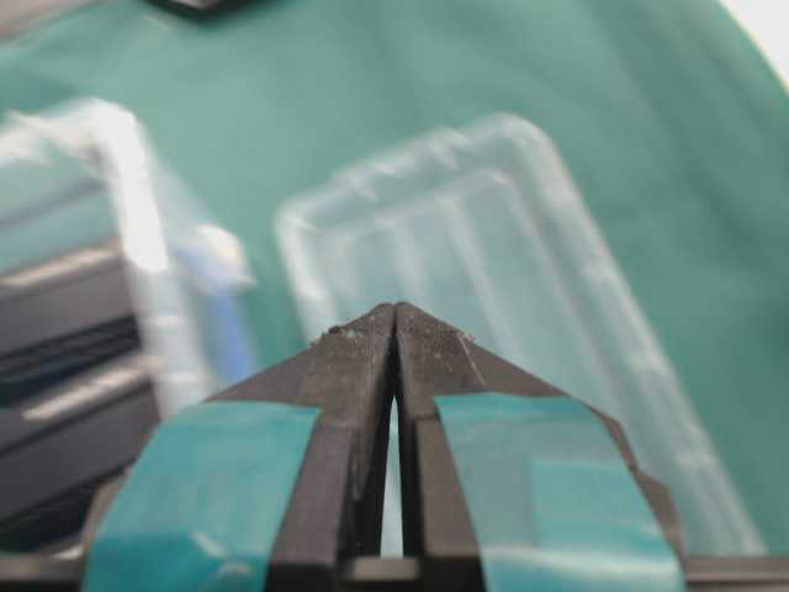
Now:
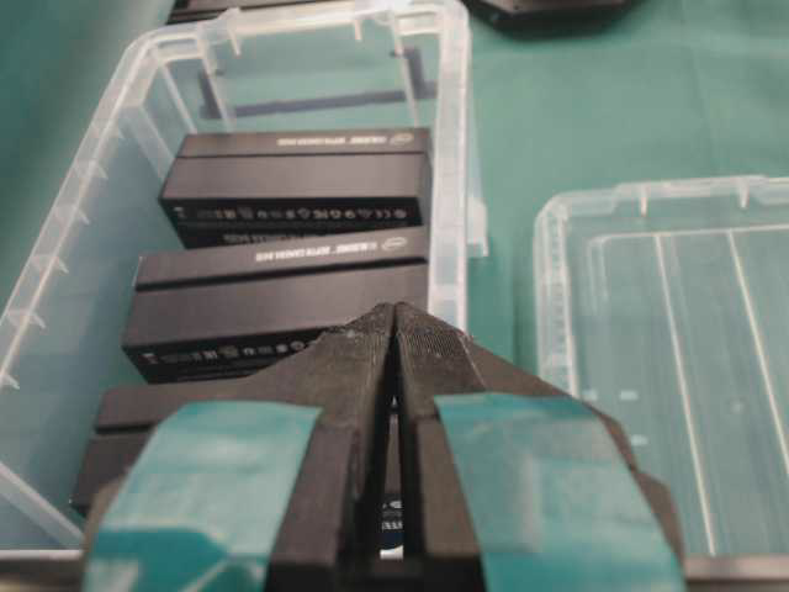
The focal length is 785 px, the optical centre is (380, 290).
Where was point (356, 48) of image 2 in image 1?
[52, 169]
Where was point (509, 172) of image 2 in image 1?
[251, 184]
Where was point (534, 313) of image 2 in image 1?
[308, 327]
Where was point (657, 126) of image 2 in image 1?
[369, 96]
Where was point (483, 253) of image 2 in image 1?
[249, 281]
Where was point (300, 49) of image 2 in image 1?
out of view
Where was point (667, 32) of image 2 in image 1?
out of view
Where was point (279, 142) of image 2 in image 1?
[14, 281]
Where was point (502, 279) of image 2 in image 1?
[272, 301]
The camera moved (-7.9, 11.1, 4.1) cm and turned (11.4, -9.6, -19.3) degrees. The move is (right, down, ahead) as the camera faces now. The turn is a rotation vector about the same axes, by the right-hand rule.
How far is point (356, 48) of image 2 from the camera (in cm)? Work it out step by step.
Match in image 1: (52, 169)
Lens distortion: small
With the camera's turn undone = (52, 169) rotated by (-11.4, 9.6, 19.3) degrees = (229, 252)
Shift in y = 252 - 48 = 204 px
Pixels from centre = 252 - 290 = -38 px
Depth = (focal length * move down - pixels from centre * move ahead) / shift = (785 * 11.1 - (-38) * 4.1) / 204 = (8713.5 - (-155.8)) / 204 = 8869.3 / 204 = 43.5 cm
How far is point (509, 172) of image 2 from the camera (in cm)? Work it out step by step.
Match in image 1: (251, 184)
Lens distortion: small
With the camera's turn undone = (251, 184) rotated by (-11.4, 9.6, 19.3) degrees = (398, 325)
Shift in y = 325 - 172 = 153 px
Pixels from centre = 325 - 290 = 35 px
Depth = (focal length * move down - pixels from centre * move ahead) / shift = (785 * 11.1 - 35 * 4.1) / 153 = (8713.5 - 143.5) / 153 = 8570 / 153 = 56.0 cm
